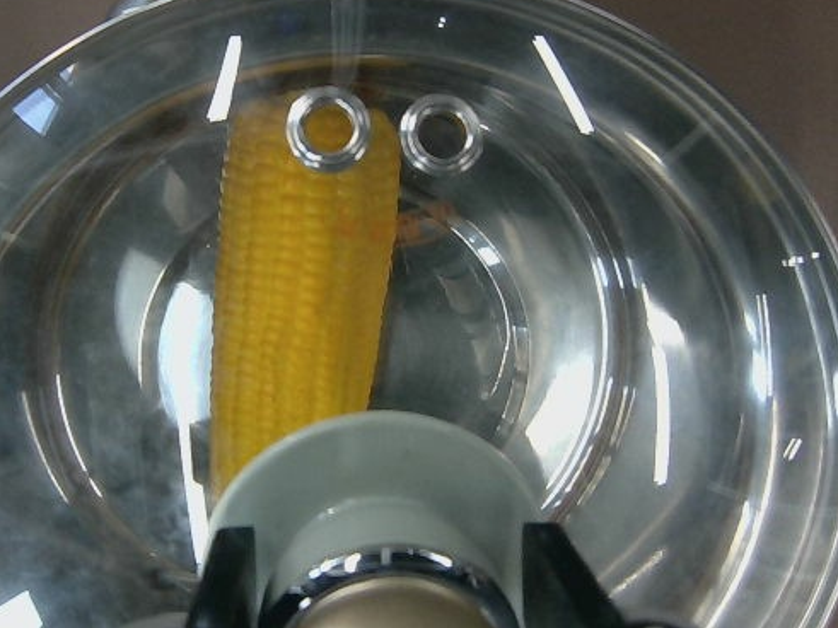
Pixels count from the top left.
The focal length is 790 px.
Estimate the straight-line distance from the gripper tips to the lid near (470, 207).
A. 1 inch B. 5 inches C. 2 inches D. 11 inches
=> B. 5 inches
Are you pointing at the corn near (308, 232) closely enough that the miss is under 1.8 inches?
A. Yes B. No
=> B. No
Robot self-check: advance 4.4 inches in gripper direction; still short of the corn near (308, 232)?
A. Yes B. No
=> B. No
